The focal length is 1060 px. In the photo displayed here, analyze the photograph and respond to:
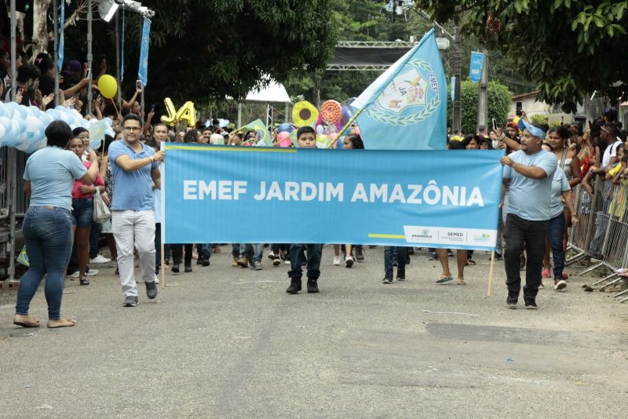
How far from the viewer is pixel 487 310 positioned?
11.2 meters

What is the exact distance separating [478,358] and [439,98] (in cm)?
581

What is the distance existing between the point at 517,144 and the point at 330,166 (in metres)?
2.15

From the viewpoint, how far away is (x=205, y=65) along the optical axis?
25719 millimetres

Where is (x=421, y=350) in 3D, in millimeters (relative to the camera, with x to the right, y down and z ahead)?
(864, 1136, 8539)

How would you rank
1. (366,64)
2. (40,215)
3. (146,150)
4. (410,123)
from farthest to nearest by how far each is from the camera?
1. (366,64)
2. (410,123)
3. (146,150)
4. (40,215)

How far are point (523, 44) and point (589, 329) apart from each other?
17.9 ft

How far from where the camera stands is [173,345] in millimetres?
8461

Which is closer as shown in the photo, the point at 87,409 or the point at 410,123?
the point at 87,409

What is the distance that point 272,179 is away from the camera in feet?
40.0

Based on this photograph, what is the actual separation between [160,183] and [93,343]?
3625mm

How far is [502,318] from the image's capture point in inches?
416

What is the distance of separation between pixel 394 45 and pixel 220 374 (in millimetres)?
42171

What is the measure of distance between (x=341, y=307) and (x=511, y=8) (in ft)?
14.8

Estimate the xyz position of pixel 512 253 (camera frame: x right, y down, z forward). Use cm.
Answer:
(214, 48, 1141)

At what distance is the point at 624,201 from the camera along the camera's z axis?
1438cm

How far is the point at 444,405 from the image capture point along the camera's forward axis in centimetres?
662

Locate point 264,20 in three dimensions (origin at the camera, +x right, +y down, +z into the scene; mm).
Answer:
(-1173, -4461, 24922)

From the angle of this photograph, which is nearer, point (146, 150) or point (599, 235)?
point (146, 150)

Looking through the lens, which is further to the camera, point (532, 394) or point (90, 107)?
point (90, 107)

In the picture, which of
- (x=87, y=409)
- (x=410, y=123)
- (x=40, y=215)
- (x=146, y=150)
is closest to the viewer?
(x=87, y=409)

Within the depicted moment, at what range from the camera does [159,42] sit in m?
23.8

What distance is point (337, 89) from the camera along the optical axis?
71312 millimetres
